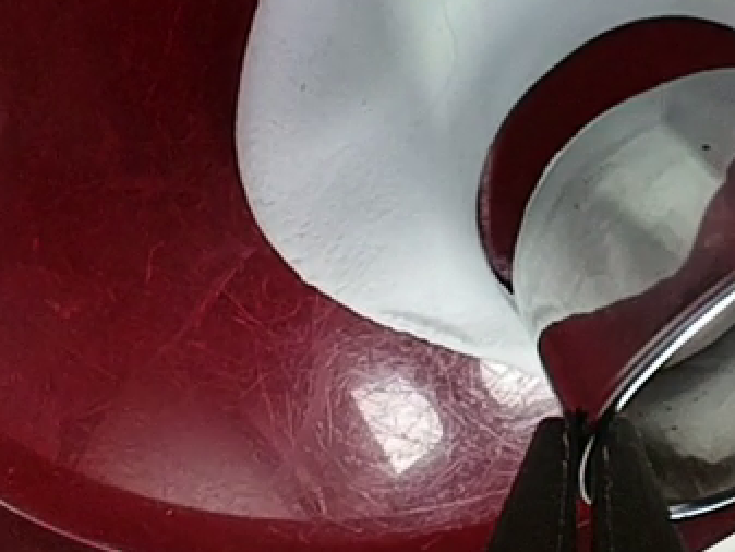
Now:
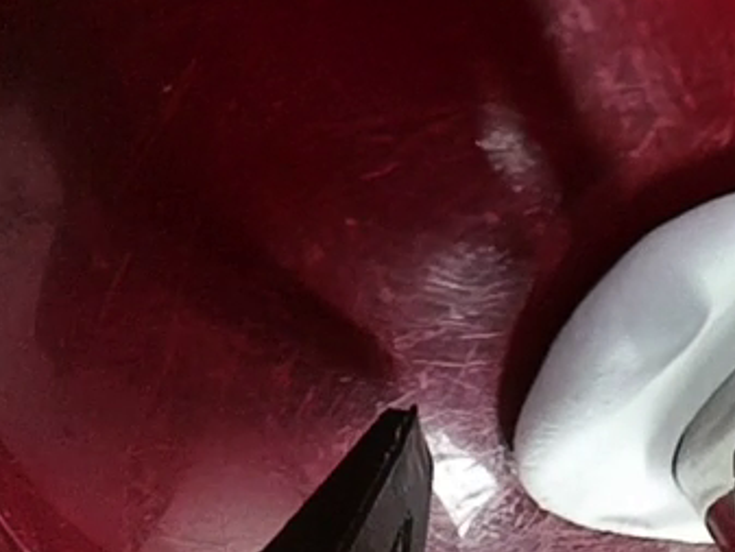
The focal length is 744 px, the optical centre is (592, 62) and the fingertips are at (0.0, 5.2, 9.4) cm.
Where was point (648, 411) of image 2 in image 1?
[405, 153]
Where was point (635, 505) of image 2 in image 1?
[434, 299]
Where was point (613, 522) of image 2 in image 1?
[412, 321]
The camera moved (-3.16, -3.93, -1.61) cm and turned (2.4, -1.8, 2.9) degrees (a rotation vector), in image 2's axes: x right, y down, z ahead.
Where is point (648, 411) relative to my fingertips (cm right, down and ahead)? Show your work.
Same point in image 1: (405, 153)
Lens distortion: noticeable, but triangulation still works here
Without the rotation = (405, 153) rotated by (-2.4, 1.8, -2.9) degrees = (434, 193)
Shift in y = 193 - 411 = -218 px
Pixels from centre = 193 - 62 = 131 px
Depth = (focal length × move down - pixels from centre × move ahead) / shift = (744 × (-3.93) - 131 × (-1.61)) / (-218) = (-2923.92 - (-210.91)) / (-218) = -2713.01 / (-218) = 12.4 cm
Right of the camera ≈ 1.0 cm
Down from the camera ≈ 6.3 cm
Offset = (right, down, depth) - fingertips = (1.0, 6.3, 12.4) - (0.0, 5.2, 9.4) = (1.0, 1.1, 3.0) cm
If I closed now, would that point be between the fingertips? no
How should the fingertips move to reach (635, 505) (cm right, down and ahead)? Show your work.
Same point in image 1: (434, 299)
Lens distortion: too large to triangulate
Depth by eye ≈ 12.6 cm
Right of the camera ≈ 0.8 cm
Down from the camera ≈ 8.5 cm
Offset = (right, down, depth) - fingertips = (0.8, 8.5, 12.6) - (0.0, 5.2, 9.4) = (0.8, 3.3, 3.2) cm
If I closed now, would that point be between the fingertips? no
